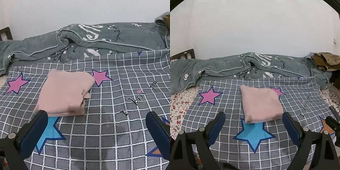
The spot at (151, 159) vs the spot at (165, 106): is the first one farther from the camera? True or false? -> false
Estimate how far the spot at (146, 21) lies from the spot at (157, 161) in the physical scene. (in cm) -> approximately 97.2 cm
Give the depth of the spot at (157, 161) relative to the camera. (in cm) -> approximately 21.6 cm
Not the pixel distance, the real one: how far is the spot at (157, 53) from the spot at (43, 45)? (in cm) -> approximately 69.8 cm
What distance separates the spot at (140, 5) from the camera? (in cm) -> approximately 69.5 cm
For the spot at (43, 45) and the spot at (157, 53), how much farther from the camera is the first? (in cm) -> approximately 20.5 cm
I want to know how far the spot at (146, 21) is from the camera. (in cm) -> approximately 75.4 cm
